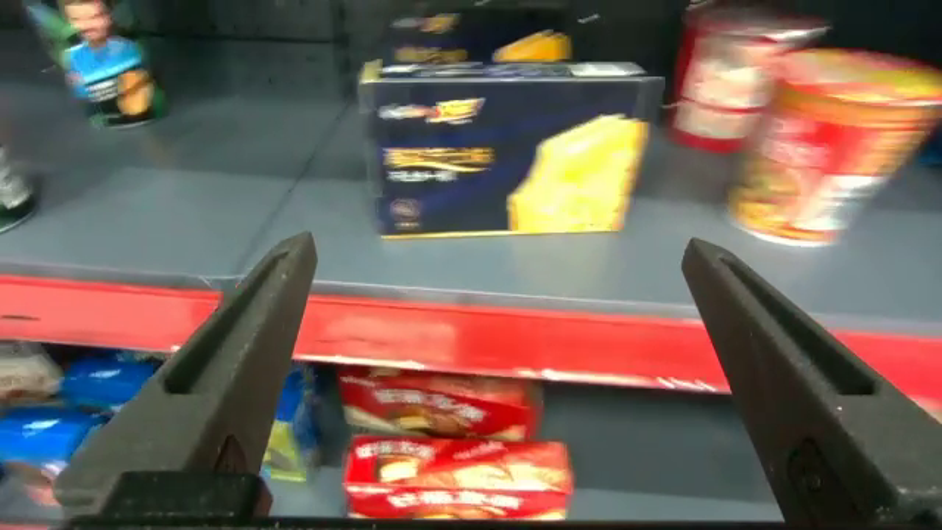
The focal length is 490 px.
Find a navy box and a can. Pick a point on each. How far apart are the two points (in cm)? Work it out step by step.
Navy box: at (505, 142), depth ≈ 28.5 cm
Can: at (851, 118), depth ≈ 27.6 cm
Difference in the image plane ≈ 19.7 cm
Depth difference = 28.5 - 27.6 = 0.9 cm
Straight-line distance = √(difference in the image plane² + depth difference²) = √(19.7² + 0.9²) = 19.7 cm
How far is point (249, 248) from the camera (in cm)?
31.4
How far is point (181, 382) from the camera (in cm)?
7.8
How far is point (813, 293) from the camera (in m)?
0.300
